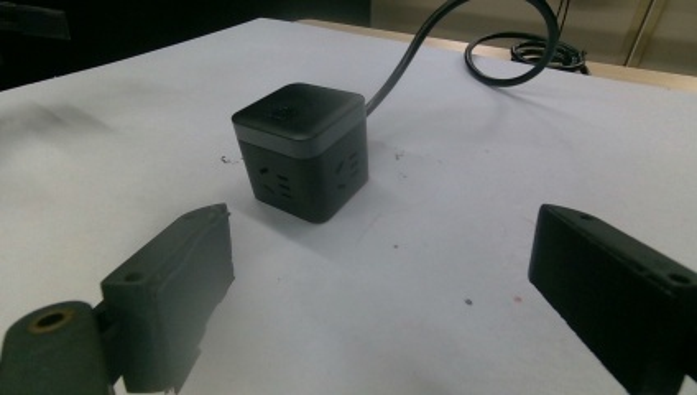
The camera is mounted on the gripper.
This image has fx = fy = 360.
What is the distance between the camera and the cube at (300, 150), in inches? Use a full sentence.
Seen from the camera, the cube at (300, 150) lies at a depth of 7.0 inches.
Is the spot at (314, 329) at less than 3.6 inches from the camera?
no
What's the distance from my viewpoint to the spot at (489, 140), in inches? Use a full sentence.
The picture puts the spot at (489, 140) at a depth of 10.4 inches.
I'd like the distance from the camera to the spot at (369, 106). In inches, please. Use a full sentence.
The camera is separated from the spot at (369, 106) by 10.3 inches.
please estimate depth for the spot at (683, 255)
In inches, please. Use a full sentence.
The picture puts the spot at (683, 255) at a depth of 6.7 inches.
The cube at (300, 150) is how far from the spot at (235, 145), in inches? Use a full sentence.
From the spot at (235, 145) to the cube at (300, 150) it is 5.2 inches.
Could you estimate how far the spot at (272, 89) is from the camera, in inches? Use a full sentence.
Along the camera's viewing axis, the spot at (272, 89) is 14.6 inches out.
Which one is more distant from the lens: the spot at (507, 17) or the spot at (235, 145)? Use a full sentence.
Of the spot at (507, 17) and the spot at (235, 145), the more distant from the viewpoint is the spot at (507, 17).
